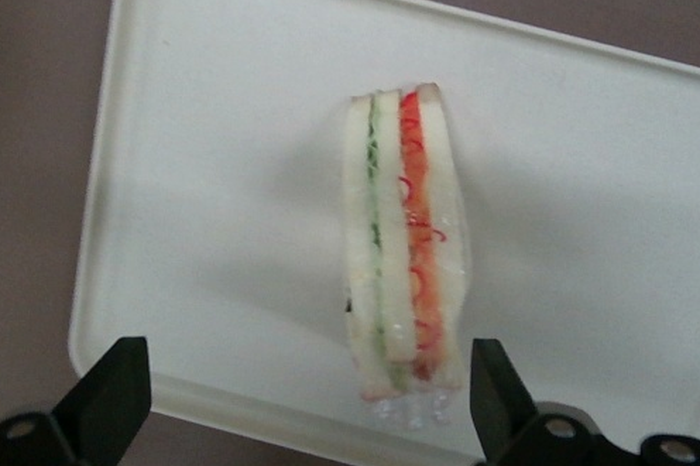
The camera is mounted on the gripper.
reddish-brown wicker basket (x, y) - not in frame
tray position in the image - (210, 178)
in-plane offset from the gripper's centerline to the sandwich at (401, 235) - right by 32 mm; up by 14 mm
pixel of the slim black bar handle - not visible
